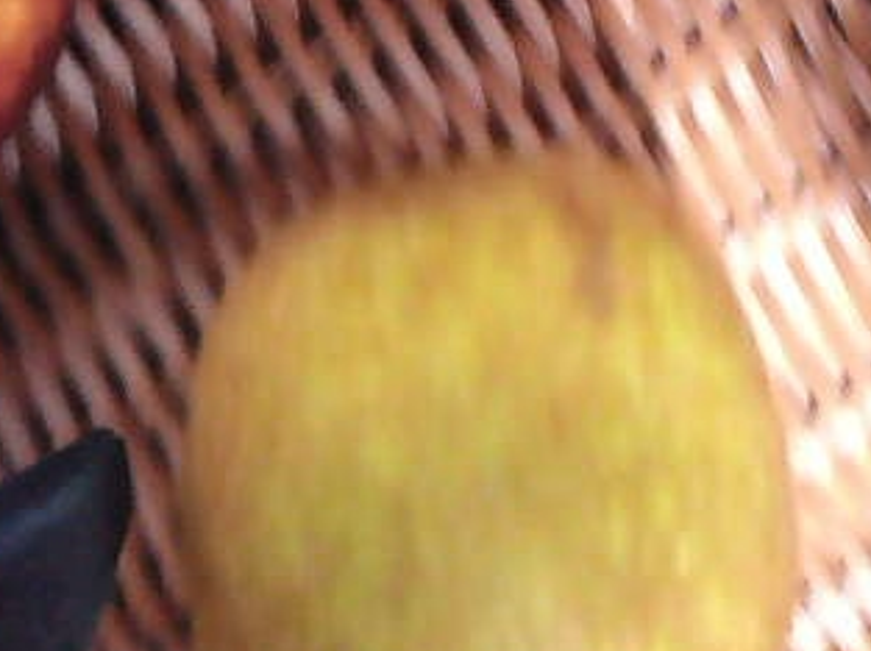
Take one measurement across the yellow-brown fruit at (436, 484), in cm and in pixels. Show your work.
Actual size: about 5.9 cm
Edge pixels: (179, 484), (788, 484)
Apparent size = 788 - 179 = 609 px
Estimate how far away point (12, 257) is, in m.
0.153
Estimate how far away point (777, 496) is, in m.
0.124
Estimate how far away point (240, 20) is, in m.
0.152
